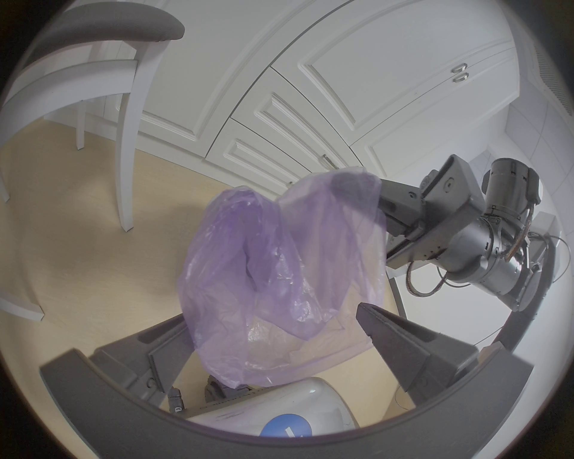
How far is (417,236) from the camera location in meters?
0.097

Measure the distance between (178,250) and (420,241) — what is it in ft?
1.616

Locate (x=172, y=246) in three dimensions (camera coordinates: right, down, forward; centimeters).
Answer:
(-31.6, 4.3, 36.6)

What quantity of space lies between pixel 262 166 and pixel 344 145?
328mm

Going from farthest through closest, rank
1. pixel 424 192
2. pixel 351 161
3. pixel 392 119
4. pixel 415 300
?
1. pixel 415 300
2. pixel 351 161
3. pixel 392 119
4. pixel 424 192

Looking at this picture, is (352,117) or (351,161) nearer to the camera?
(352,117)

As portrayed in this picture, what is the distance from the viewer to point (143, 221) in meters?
0.330

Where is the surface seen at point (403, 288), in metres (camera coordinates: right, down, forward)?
(1.552, 0.776, 1.683)

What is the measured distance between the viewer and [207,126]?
389 millimetres

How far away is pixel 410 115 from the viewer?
15.87 inches

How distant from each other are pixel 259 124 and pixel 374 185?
1.507 ft

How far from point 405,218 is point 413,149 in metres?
0.775

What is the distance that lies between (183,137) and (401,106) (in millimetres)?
758

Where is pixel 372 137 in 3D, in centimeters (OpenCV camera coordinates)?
(33.2, -36.3, 49.9)

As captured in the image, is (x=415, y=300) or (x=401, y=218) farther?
(x=415, y=300)

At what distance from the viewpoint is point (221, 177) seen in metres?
0.583

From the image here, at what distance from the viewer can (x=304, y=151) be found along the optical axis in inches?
21.01

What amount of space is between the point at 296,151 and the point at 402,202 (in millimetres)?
513

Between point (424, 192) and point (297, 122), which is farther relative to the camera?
point (297, 122)

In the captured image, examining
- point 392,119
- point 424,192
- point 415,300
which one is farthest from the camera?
point 415,300

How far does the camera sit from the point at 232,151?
1.599 ft

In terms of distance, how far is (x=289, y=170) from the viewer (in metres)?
0.603

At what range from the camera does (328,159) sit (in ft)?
1.877
